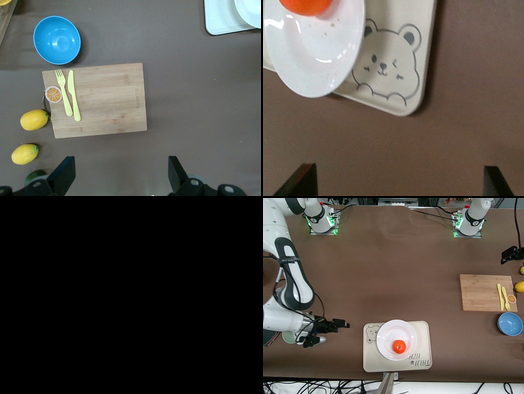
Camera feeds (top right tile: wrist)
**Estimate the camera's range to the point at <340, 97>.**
About 43.6 centimeters

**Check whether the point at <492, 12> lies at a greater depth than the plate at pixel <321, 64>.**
No

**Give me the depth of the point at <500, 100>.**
About 28.3 centimeters

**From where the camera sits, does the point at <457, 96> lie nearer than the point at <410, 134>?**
Yes

